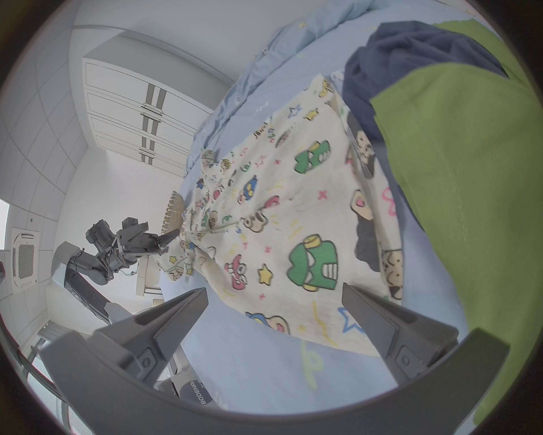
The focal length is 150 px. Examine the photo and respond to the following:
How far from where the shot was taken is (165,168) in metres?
1.947

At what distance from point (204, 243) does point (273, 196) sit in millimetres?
156

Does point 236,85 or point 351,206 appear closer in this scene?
point 351,206

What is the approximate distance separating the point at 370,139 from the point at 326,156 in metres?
0.045

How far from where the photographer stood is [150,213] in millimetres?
2203

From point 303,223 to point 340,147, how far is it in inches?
3.10

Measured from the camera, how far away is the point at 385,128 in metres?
0.064

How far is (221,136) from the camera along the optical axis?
1.793 ft

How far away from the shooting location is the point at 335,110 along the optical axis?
129 mm

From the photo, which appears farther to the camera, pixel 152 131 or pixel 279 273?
pixel 152 131

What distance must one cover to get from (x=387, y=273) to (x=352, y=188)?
2.54 inches

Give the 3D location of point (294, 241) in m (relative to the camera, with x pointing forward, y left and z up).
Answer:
(0.135, -0.022, -0.022)

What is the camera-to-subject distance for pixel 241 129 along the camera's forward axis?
37.7 cm

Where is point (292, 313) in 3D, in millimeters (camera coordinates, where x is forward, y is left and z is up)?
(108, -18, -80)

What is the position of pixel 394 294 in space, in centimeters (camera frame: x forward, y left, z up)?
(6.8, -7.8, -4.8)

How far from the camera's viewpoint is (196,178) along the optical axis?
0.675m

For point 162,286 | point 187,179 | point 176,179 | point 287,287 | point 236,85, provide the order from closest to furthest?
1. point 287,287
2. point 236,85
3. point 162,286
4. point 187,179
5. point 176,179

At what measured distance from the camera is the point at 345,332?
0.077 m

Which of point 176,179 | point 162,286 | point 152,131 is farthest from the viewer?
point 176,179

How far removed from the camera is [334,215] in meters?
0.111

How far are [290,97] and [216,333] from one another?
0.450 meters

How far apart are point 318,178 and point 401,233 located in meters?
0.085

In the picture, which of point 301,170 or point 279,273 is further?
point 301,170
